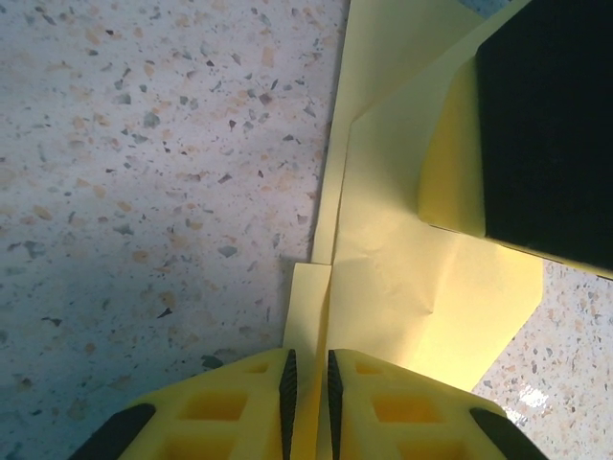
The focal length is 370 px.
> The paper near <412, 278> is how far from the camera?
4.4 inches.
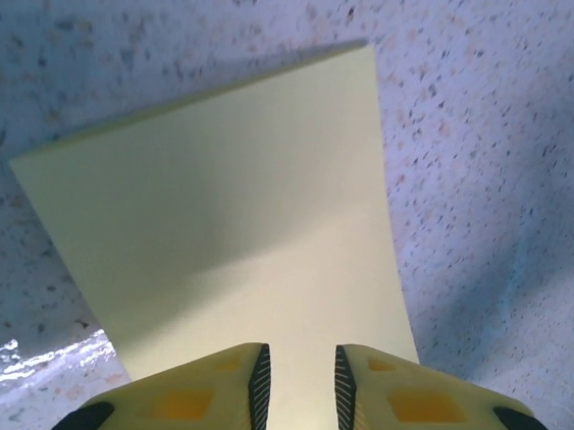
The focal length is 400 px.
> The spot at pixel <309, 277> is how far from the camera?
5.2 inches.
